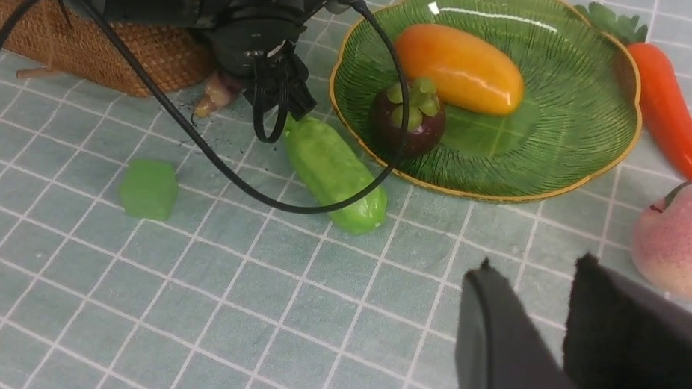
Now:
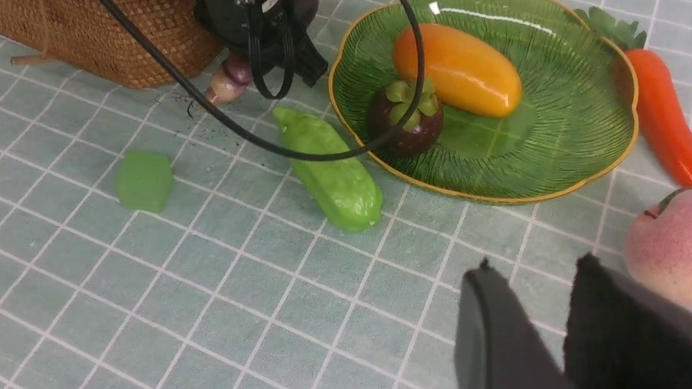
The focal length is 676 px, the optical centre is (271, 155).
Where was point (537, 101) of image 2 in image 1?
[539, 98]
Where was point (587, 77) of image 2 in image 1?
[588, 72]
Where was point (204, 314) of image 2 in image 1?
[212, 321]
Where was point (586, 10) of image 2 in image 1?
[586, 6]
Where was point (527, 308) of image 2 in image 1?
[535, 306]
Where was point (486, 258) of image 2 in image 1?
[487, 258]
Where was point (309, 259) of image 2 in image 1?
[315, 263]
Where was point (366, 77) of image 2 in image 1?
[367, 79]
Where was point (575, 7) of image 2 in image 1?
[575, 3]
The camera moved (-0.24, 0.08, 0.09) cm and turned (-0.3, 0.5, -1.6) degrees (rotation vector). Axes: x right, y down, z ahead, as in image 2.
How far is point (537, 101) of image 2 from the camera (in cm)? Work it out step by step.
In image 1: (539, 98)
Lens distortion: small
Corrected for the turn = (539, 98) rotated by (0.3, -0.5, 1.6) degrees = (534, 102)
Disparity in x = 534 - 537 = -3 px, too small to triangulate
Depth by eye ≈ 60.4 cm
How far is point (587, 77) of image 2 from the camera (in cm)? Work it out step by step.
In image 1: (588, 72)
Lens distortion: small
Corrected for the turn = (588, 72) rotated by (0.3, -0.5, 1.6) degrees = (583, 78)
Disparity in x = 583 - 587 = -4 px, too small to triangulate
Depth by eye ≈ 59.7 cm
